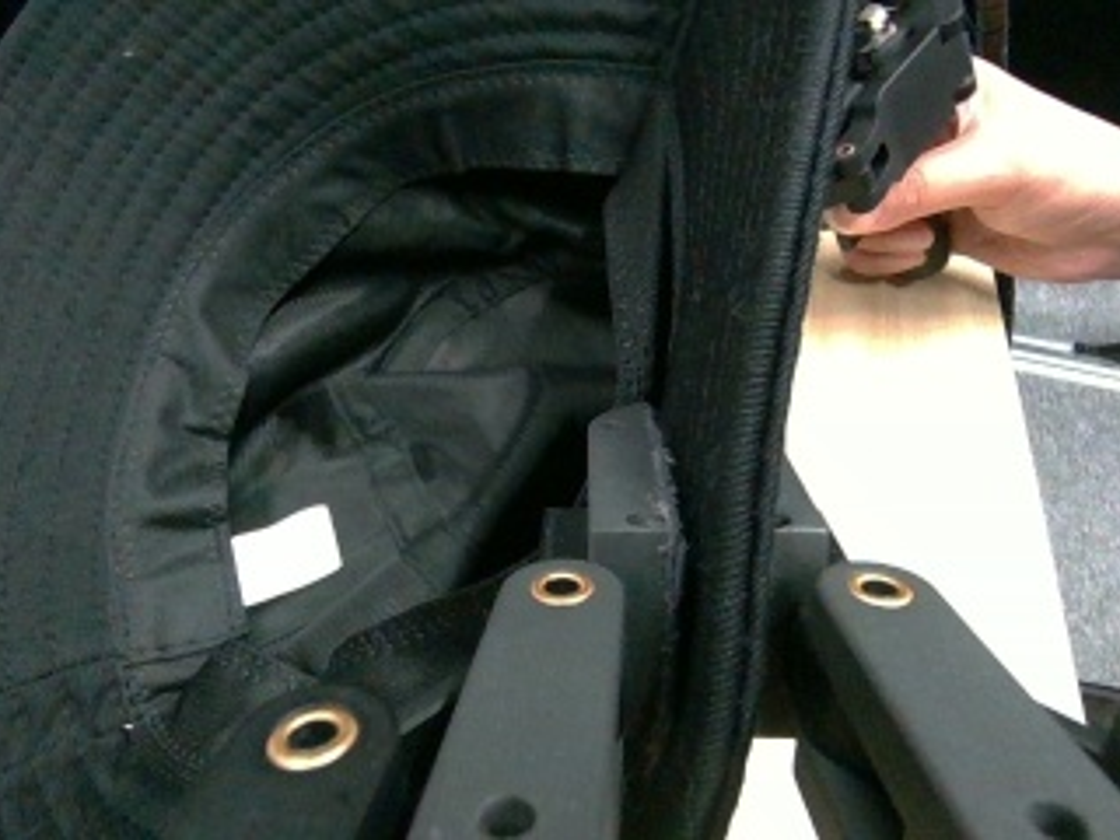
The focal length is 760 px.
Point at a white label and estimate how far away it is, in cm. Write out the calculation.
Pixel: (285, 554)
Endpoints: (239, 575), (332, 536)
Size in pixels = √((332 - 239)² + (575 - 536)²) = 101 px
Real size ≈ 2.8 cm
Distance from the camera = focal length · real size / size in pixels = 760 · 2.8 / 101 = 21.1 cm
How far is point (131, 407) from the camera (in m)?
0.218
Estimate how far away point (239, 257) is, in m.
0.231
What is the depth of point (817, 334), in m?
0.306
